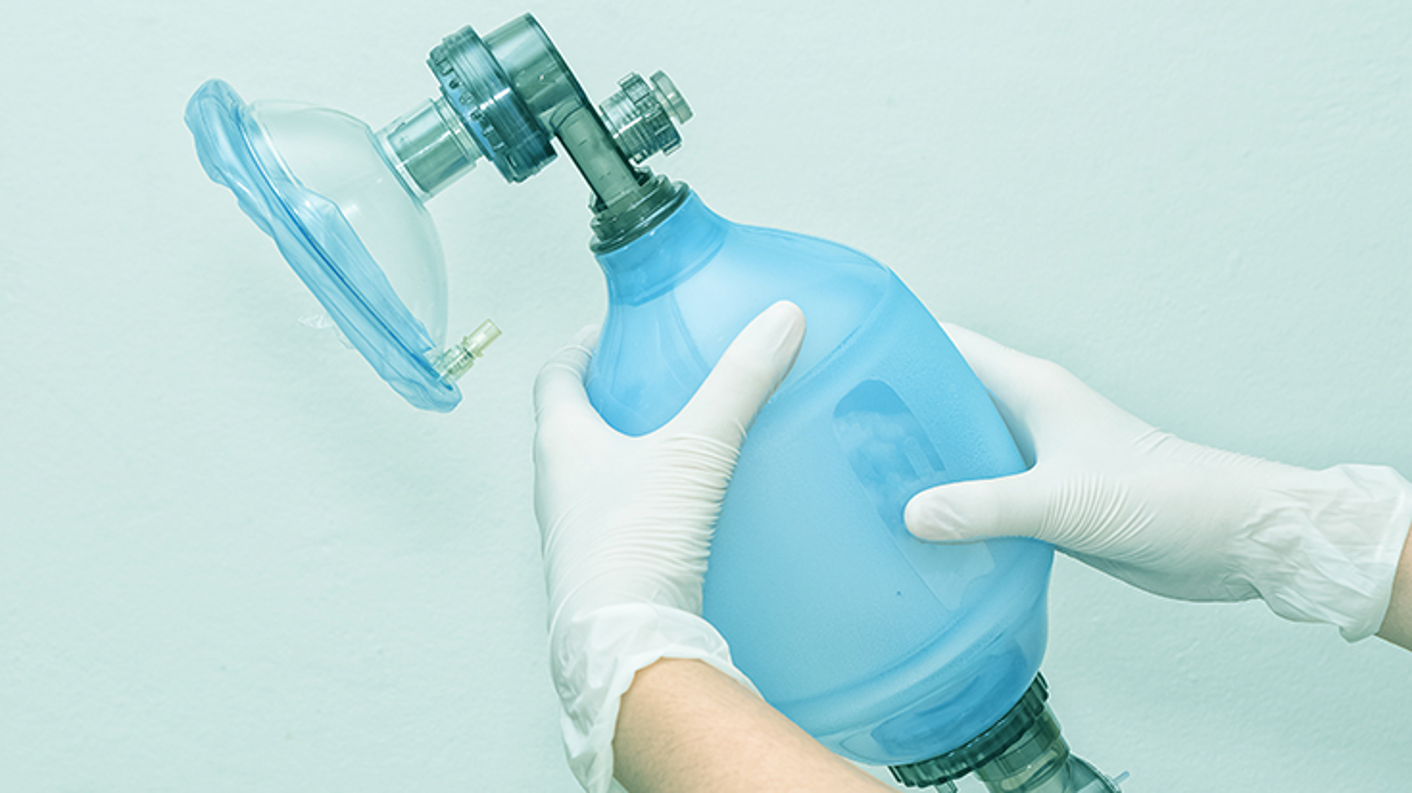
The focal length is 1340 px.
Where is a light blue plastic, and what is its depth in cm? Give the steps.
Position in the image: (834, 488)
Endpoints: (684, 204), (965, 742)
Span in pixels = sqrt((965 - 684)**2 + (742 - 204)**2) = 607 px
Actual span ~ 22.0 cm
Distance from the camera = focal length * actual span / span in pixels = 1340 * 22.0 / 607 = 48.6 cm
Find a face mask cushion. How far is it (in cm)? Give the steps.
Position in the image: (317, 246)
Endpoints: (194, 96), (448, 408)
Span in pixels = sqrt((448 - 194)**2 + (408 - 96)**2) = 402 px
Actual span ~ 13.7 cm
Distance from the camera = focal length * actual span / span in pixels = 1340 * 13.7 / 402 = 45.7 cm
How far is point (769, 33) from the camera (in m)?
0.637
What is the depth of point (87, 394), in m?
0.631
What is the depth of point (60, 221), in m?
0.620
